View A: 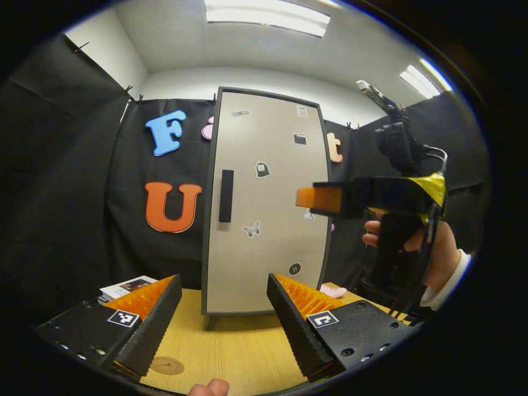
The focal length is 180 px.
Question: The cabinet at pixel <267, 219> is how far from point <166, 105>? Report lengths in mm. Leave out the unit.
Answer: 1090

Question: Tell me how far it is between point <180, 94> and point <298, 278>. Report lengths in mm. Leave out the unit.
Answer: 1704

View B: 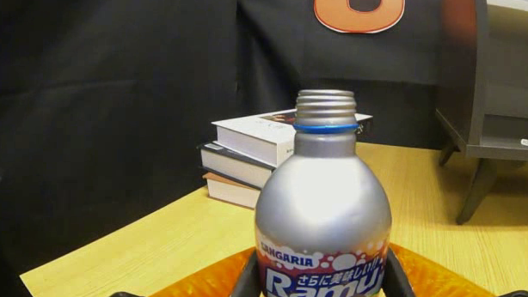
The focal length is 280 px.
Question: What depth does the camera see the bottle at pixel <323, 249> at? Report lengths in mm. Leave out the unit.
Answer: 89

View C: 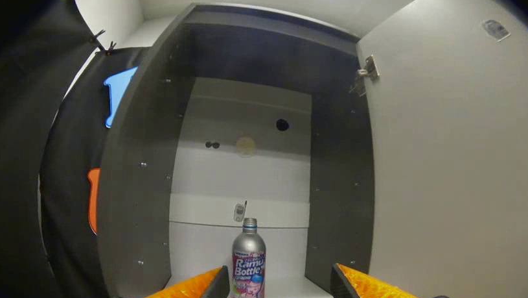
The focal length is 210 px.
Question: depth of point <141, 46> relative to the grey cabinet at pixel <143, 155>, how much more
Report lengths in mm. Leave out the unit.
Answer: 494

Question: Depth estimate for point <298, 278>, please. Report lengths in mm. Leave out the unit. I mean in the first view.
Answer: 479

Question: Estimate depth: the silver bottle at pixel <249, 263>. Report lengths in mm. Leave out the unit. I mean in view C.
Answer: 295

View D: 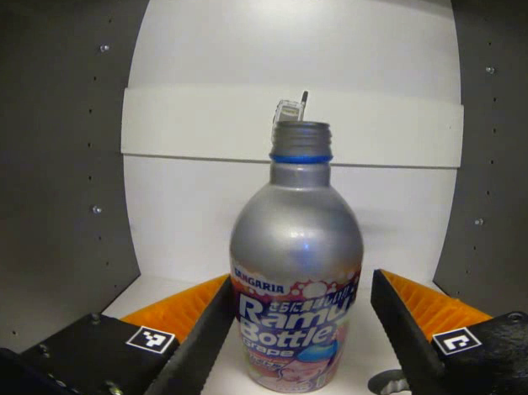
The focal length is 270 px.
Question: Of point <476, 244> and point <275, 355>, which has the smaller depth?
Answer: point <275, 355>

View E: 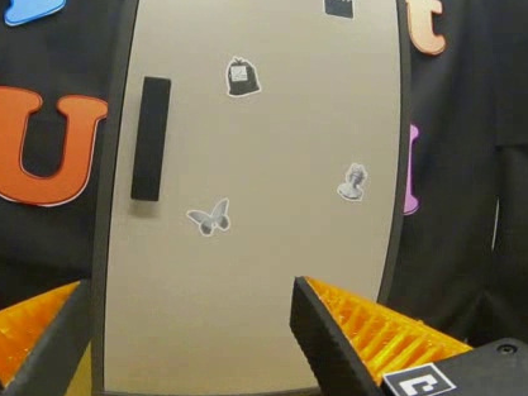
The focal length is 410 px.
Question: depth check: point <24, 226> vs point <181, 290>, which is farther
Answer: point <24, 226>

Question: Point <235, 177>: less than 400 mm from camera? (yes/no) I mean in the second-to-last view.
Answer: Yes.

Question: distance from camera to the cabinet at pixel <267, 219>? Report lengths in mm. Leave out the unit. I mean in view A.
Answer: 467

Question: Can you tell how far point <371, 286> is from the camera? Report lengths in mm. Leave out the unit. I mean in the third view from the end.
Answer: 87

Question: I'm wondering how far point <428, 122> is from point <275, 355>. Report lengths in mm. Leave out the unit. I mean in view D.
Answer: 241

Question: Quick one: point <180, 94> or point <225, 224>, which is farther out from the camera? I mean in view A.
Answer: point <180, 94>

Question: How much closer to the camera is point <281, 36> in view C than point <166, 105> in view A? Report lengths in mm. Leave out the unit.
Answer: 544

